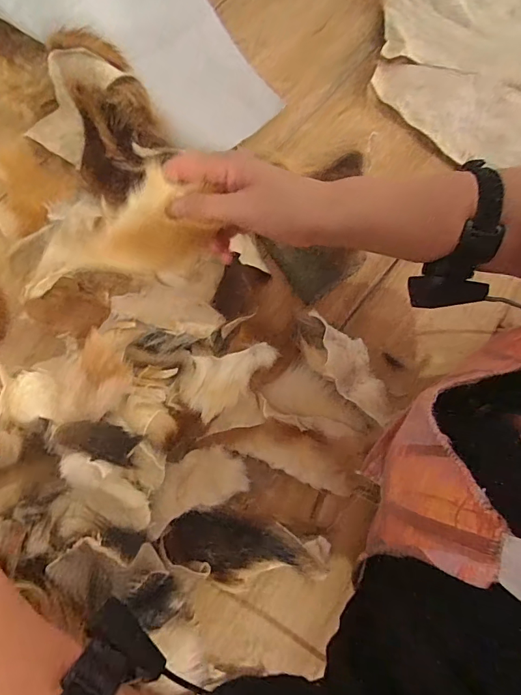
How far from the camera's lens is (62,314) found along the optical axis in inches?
19.14

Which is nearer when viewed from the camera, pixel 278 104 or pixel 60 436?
pixel 60 436

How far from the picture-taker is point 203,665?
42.6 centimetres

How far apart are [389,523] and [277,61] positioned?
606mm

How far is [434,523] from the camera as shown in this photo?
0.962 ft

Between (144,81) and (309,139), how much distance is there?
227 mm

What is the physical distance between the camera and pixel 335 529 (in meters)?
0.471

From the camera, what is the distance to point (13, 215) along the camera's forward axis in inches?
20.36

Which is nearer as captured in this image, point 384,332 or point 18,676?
point 18,676

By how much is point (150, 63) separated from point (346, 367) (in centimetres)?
46.1

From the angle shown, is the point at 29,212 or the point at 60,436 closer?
the point at 60,436

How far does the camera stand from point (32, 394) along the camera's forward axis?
428 millimetres

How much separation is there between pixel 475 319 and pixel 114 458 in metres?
0.442

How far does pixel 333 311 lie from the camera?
1.728 feet

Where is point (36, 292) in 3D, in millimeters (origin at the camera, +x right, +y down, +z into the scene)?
(-249, -61, 483)

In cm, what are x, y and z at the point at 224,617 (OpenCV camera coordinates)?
(-3.8, 27.9, 44.9)

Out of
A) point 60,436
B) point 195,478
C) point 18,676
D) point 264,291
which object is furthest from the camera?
point 264,291

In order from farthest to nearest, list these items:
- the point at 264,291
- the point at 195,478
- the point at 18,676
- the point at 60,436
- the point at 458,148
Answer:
1. the point at 458,148
2. the point at 264,291
3. the point at 195,478
4. the point at 60,436
5. the point at 18,676

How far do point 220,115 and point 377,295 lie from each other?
1.091 feet

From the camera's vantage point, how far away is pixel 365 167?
56.5 cm

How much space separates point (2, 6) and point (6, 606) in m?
0.648

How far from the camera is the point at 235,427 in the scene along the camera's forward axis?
1.556ft

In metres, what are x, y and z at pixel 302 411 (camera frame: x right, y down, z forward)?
(0.047, 0.071, 0.482)
